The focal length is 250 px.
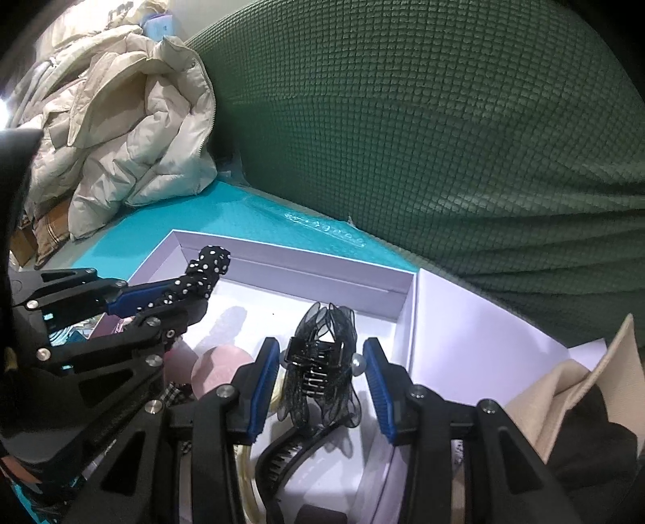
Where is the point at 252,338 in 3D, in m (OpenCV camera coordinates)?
(-0.055, 0.048, 0.193)

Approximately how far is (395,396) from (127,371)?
3.97 inches

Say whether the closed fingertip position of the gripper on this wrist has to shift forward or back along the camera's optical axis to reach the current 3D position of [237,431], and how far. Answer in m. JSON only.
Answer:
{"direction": "back", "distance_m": 0.069}

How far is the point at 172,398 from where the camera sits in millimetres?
138

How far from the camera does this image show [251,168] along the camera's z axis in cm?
36.6

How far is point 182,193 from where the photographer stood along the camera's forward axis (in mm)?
363

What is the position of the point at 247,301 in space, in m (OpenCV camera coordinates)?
(-0.065, 0.020, 0.217)

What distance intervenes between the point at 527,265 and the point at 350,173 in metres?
0.22

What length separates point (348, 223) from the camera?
0.29 meters

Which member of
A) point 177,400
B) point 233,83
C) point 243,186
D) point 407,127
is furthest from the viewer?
point 243,186

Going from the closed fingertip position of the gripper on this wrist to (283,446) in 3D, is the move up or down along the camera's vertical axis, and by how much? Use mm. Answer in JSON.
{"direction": "down", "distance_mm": 62}

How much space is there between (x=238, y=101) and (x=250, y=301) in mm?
306

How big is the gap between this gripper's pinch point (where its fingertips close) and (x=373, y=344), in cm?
3.4

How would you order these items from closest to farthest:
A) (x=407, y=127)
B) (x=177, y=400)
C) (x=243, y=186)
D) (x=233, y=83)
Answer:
(x=177, y=400) < (x=407, y=127) < (x=233, y=83) < (x=243, y=186)

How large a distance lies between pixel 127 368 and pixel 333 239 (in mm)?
233

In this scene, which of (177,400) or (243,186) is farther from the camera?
(243,186)

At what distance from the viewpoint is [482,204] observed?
7.24 inches

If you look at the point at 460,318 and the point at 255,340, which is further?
the point at 255,340

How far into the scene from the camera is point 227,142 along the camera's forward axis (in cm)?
36.5

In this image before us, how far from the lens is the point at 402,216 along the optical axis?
25.4 cm

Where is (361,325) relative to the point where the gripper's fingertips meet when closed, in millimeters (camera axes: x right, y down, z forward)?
(33, 1, 68)

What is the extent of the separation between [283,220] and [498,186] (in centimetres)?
24.7

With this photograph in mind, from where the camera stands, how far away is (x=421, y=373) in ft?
0.37

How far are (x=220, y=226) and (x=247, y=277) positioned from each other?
13.0 cm

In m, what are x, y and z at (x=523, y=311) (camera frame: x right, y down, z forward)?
(0.233, 0.036, 0.213)

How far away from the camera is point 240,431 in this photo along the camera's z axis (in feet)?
0.20
